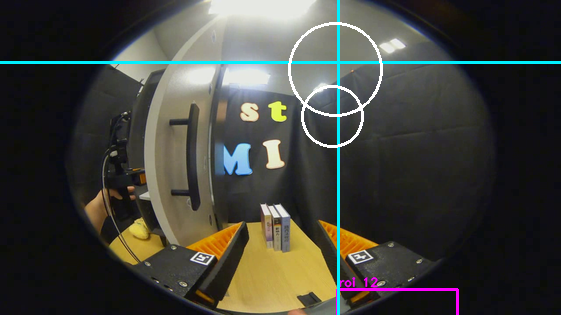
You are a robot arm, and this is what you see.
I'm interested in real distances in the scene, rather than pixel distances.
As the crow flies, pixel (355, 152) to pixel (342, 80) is sixty-two centimetres.
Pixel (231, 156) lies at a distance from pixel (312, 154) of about sixty-four centimetres.
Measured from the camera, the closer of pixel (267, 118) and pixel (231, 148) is pixel (231, 148).
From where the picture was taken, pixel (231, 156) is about one hundred three centimetres away.
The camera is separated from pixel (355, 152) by seventy-three centimetres.
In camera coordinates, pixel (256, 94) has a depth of one hundred twenty-one centimetres.
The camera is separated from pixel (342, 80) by eighty centimetres.
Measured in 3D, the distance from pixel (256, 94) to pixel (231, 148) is sixty-six centimetres.
